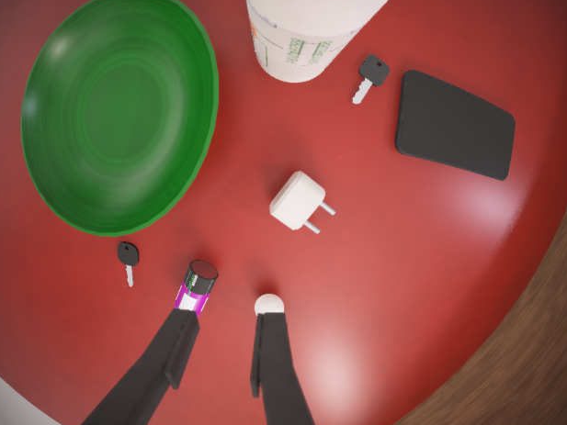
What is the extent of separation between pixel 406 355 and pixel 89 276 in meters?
0.394

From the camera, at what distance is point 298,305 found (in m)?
0.233

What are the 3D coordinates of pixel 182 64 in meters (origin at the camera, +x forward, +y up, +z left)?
(0.153, 0.107, 0.073)

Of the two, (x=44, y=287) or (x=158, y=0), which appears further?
(x=44, y=287)

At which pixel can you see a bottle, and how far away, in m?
[306,28], 0.077 m

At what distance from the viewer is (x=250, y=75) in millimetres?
171

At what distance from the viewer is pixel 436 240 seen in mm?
222

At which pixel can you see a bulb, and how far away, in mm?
[268,304], 206 mm

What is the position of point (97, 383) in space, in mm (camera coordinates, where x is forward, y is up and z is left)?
(275, -283, 307)

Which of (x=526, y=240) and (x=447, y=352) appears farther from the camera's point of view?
(x=447, y=352)

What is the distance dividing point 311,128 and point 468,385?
22.65 inches

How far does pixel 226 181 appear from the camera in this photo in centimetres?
19.5

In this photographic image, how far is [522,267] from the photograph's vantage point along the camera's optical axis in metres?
0.249

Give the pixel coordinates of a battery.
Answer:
(197, 286)

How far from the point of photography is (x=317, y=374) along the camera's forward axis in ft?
0.883

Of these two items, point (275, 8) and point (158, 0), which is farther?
point (158, 0)

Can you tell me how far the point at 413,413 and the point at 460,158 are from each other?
0.586 m

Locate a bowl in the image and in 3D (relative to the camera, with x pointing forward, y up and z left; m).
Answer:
(119, 111), at (0.167, 0.082, 0.133)

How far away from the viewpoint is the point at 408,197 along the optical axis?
0.207 m

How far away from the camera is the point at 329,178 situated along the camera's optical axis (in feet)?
0.651

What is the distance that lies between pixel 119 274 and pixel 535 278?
0.679 m

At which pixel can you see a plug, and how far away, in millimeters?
[299, 202], 177 millimeters

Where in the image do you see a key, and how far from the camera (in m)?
[128, 258], 0.206 m
